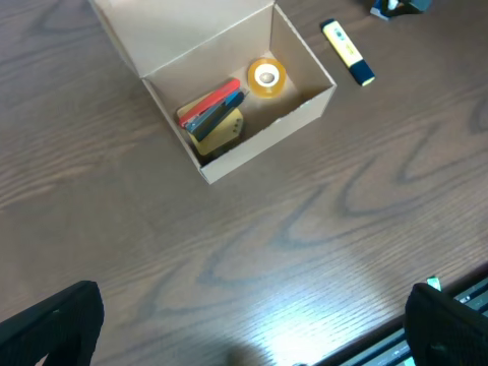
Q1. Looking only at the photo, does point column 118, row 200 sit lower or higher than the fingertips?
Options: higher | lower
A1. higher

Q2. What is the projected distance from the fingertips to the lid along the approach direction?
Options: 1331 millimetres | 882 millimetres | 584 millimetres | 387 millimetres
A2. 387 millimetres

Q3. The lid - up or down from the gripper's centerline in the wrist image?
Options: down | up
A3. up

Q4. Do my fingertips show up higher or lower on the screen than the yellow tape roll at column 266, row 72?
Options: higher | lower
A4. lower

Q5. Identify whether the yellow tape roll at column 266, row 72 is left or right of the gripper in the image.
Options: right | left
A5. right

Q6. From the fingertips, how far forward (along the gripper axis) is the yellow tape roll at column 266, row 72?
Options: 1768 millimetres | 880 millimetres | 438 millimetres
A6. 438 millimetres

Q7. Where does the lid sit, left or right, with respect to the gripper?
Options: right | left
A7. left

